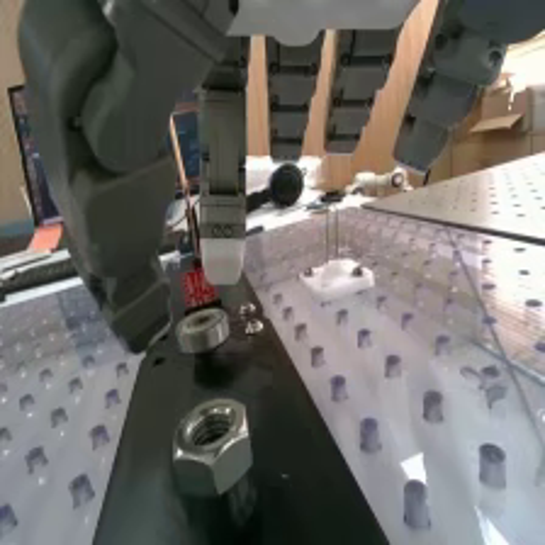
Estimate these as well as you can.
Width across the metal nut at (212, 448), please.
1.8 centimeters

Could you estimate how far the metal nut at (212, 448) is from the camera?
Roughly 7.8 centimeters.

